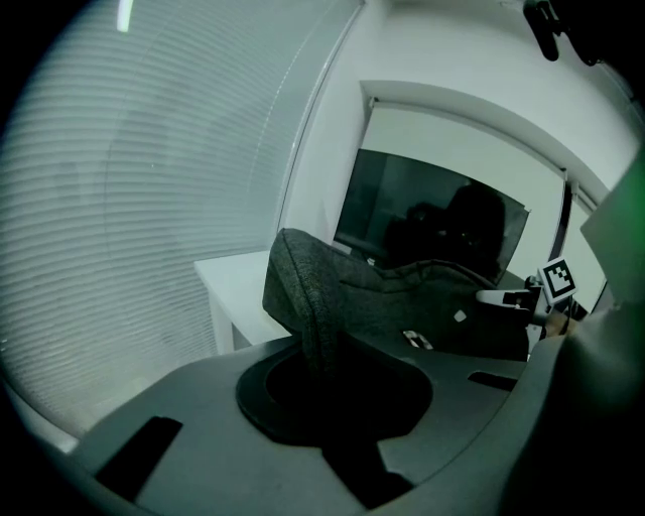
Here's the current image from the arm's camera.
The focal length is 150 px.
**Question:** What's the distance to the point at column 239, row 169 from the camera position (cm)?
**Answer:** 38.5 cm

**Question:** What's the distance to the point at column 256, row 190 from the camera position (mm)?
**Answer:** 469 mm

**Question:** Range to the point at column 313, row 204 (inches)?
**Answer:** 27.9 in

